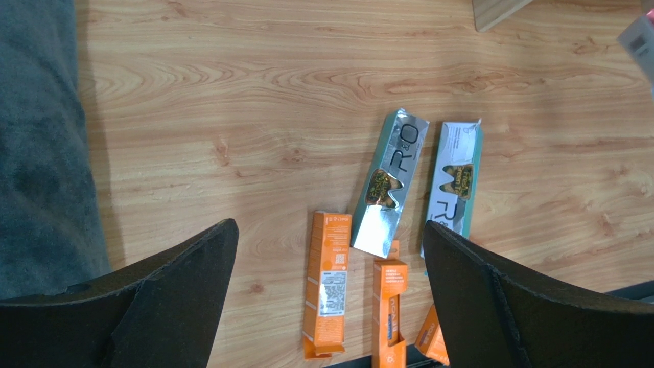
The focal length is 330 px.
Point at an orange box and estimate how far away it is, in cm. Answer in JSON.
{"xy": [323, 327], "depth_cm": 39.3}
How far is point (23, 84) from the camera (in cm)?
25.9
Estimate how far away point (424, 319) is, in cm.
46.5
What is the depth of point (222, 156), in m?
0.401
